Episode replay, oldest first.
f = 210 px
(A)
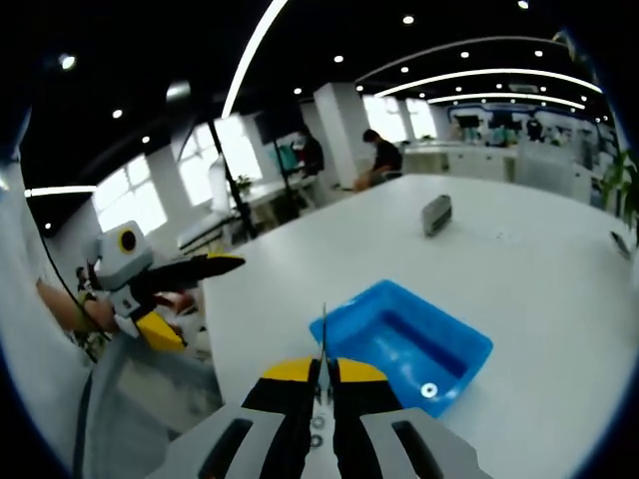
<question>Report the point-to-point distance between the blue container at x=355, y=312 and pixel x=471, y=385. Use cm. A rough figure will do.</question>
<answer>about 17 cm</answer>
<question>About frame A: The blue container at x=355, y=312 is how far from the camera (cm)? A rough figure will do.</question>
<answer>about 26 cm</answer>
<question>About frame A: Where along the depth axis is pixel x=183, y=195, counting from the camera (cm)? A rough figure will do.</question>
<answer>about 325 cm</answer>
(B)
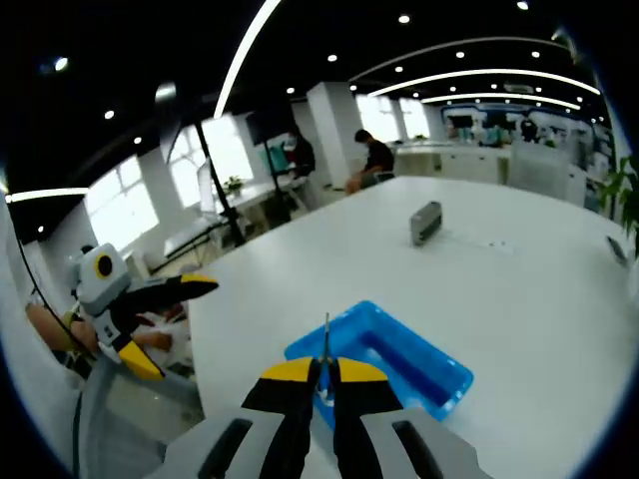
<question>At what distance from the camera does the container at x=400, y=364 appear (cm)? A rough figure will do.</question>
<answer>about 21 cm</answer>
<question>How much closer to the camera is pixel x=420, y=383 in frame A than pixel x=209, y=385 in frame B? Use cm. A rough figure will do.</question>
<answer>6 cm</answer>
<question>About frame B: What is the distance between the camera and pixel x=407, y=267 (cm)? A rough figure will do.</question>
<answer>about 38 cm</answer>
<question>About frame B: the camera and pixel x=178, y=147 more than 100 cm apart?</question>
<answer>yep</answer>
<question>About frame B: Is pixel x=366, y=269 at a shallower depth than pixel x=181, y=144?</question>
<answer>yep</answer>
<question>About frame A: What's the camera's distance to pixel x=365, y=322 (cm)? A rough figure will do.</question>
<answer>about 27 cm</answer>
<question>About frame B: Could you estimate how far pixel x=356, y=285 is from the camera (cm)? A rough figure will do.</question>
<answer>about 38 cm</answer>
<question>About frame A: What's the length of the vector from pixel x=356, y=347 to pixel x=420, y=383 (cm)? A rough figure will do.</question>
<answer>about 10 cm</answer>
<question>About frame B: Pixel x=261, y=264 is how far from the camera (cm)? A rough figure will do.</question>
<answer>about 56 cm</answer>
